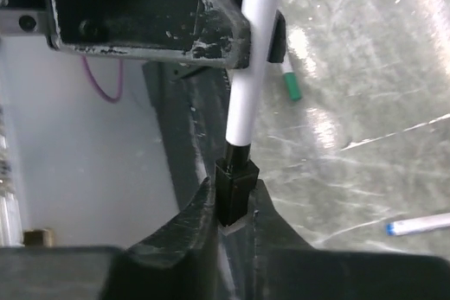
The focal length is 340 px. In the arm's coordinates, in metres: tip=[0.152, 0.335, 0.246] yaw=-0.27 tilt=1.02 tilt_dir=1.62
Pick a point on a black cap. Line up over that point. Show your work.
Black cap: pixel (234, 188)
Spot straight below the gripper: (347, 174)
Offset right in the picture ≈ 0.015 m (as if seen from straight overhead; perspective puts the point's pixel left of the landing spot)
Offset up in the picture ≈ 0.000 m
Picture right, in the arm's axes = (cos(yaw), sin(yaw)) = (cos(-0.27), sin(-0.27)) = (0.964, -0.267)
Picture up, in the arm's axes = (-sin(yaw), cos(yaw)) = (0.267, 0.964)
Move = offset right × picture right + offset up × picture up = 0.015 × (0.964, -0.267) + 0.000 × (0.267, 0.964) = (0.014, -0.004) m
Goal = tip + move = (0.152, 0.335) + (0.014, -0.004) = (0.166, 0.331) m
Length of the move = √(0.014² + (-0.004)²) = 0.015 m
Lined up to begin with (within 0.02 m)? 0.015 < 0.02, so yes
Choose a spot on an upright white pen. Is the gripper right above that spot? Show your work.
Upright white pen: pixel (258, 41)
Spot straight below the gripper: (347, 174)
Offset right in the picture ≈ 0.035 m (as if seen from straight overhead; perspective puts the point's pixel left of the landing spot)
Offset up in the picture ≈ 0.042 m
Picture right, in the arm's axes = (cos(yaw), sin(yaw)) = (cos(-0.27), sin(-0.27)) = (0.964, -0.267)
Picture up, in the arm's axes = (-sin(yaw), cos(yaw)) = (0.267, 0.964)
Move = offset right × picture right + offset up × picture up = 0.035 × (0.964, -0.267) + 0.042 × (0.267, 0.964) = (0.045, 0.031) m
Goal = tip + move = (0.152, 0.335) + (0.045, 0.031) = (0.197, 0.366) m
Length of the move = √(0.045² + 0.031²) = 0.055 m
Lined up (within 0.02 m)? 0.055 ≥ 0.02, so no
